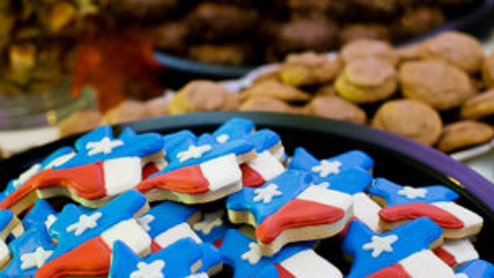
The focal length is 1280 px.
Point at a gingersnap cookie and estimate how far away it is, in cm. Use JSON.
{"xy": [436, 83], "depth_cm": 93.2}
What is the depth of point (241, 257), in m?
0.748
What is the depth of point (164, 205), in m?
0.776
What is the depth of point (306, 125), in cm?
86.3
